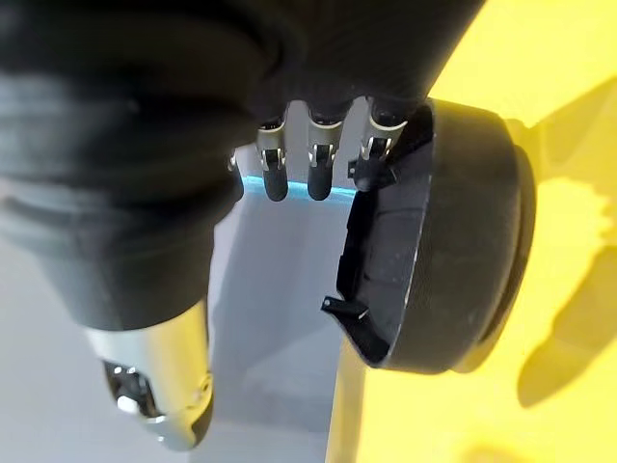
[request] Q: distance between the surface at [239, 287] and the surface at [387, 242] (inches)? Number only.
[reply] 23.8
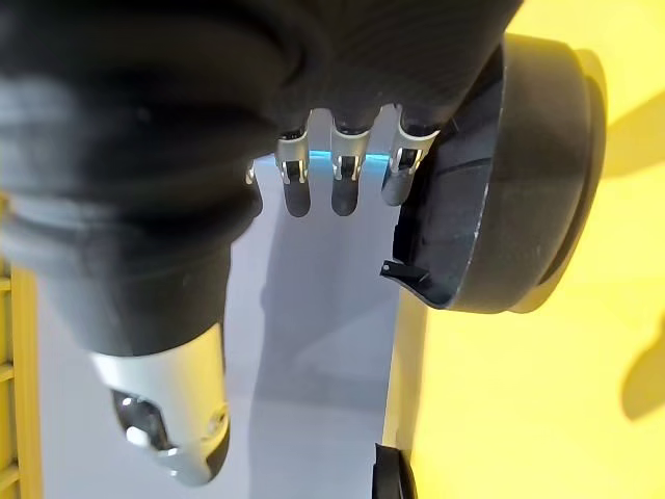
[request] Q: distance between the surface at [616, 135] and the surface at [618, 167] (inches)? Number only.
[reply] 0.7
